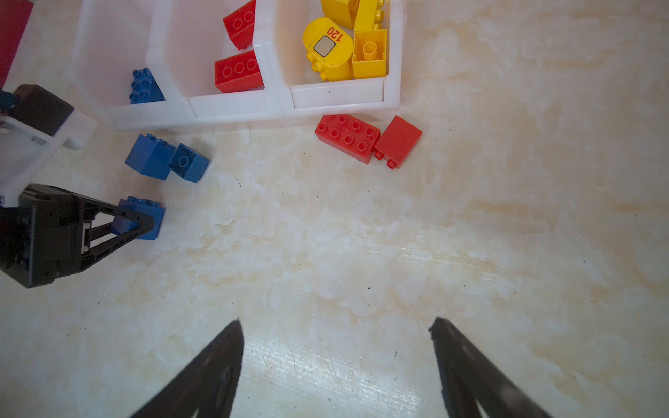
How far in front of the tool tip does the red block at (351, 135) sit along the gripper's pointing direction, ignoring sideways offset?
The red block at (351, 135) is 18.2 centimetres ahead.
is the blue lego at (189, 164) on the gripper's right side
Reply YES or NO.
NO
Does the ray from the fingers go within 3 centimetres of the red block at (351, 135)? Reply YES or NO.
NO
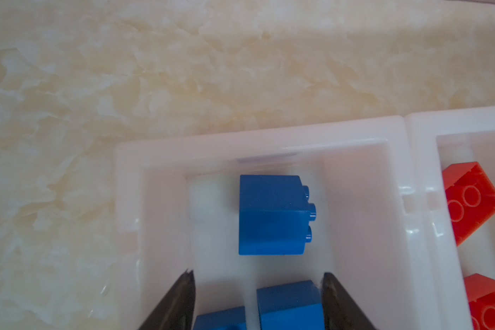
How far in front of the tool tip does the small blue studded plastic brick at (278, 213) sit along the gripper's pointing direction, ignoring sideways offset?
The small blue studded plastic brick at (278, 213) is 2.5 centimetres ahead.
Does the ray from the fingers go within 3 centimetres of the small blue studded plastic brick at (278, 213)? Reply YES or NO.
YES
